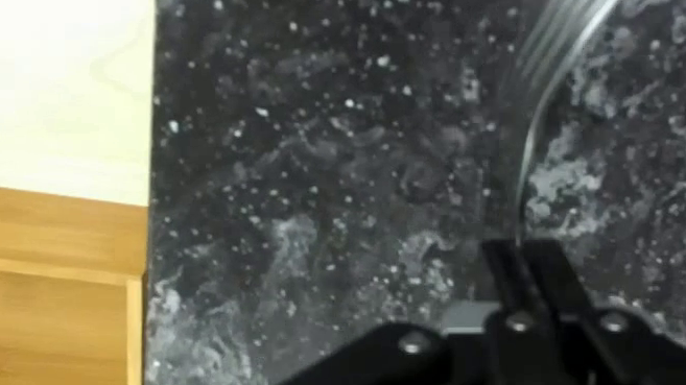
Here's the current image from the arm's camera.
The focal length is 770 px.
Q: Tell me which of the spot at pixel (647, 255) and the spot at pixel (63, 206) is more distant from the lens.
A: It's the spot at pixel (63, 206).
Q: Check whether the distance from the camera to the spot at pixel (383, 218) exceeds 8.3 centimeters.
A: yep
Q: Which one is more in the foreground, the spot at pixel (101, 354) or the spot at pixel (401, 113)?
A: Closer: the spot at pixel (401, 113)
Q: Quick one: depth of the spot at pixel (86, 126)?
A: 35.7 centimeters or so.
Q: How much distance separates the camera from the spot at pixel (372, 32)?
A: 17.8 centimeters or so.
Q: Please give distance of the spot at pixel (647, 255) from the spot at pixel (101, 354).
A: ~28.8 centimeters
